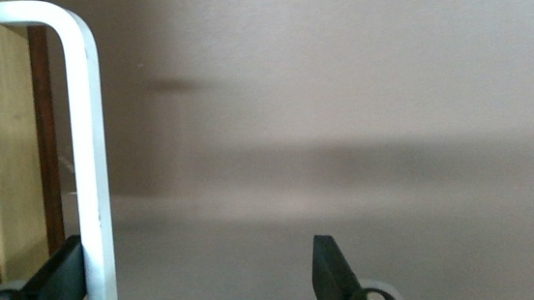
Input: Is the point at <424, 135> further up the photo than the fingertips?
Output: Yes
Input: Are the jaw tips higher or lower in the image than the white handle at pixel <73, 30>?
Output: Lower
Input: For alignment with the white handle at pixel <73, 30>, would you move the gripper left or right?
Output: Left
